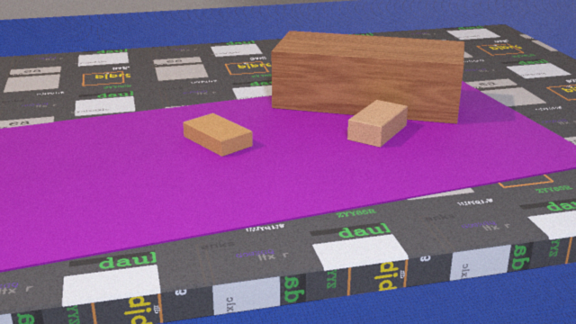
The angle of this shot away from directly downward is 65°.
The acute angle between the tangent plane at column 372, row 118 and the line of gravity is 90°.
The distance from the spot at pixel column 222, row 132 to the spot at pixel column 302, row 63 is 12.8 centimetres.
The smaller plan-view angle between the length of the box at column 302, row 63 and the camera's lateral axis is 13°.
